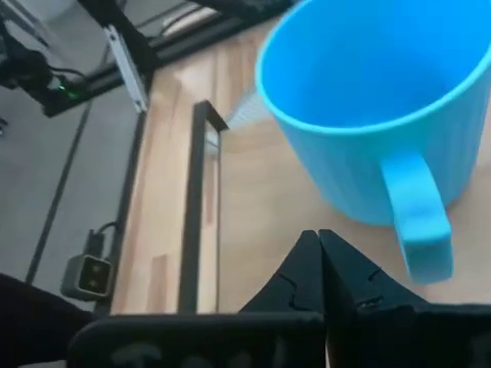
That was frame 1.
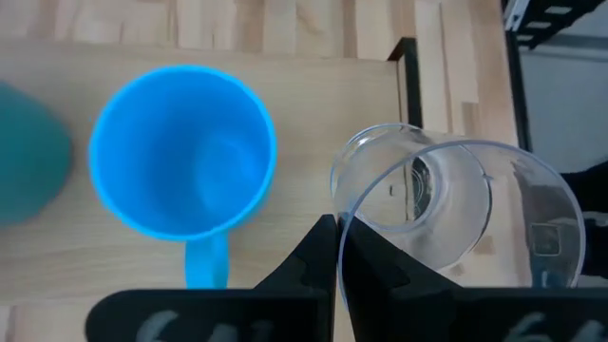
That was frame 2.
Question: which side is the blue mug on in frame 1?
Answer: Right.

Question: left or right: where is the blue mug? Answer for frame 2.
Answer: Left.

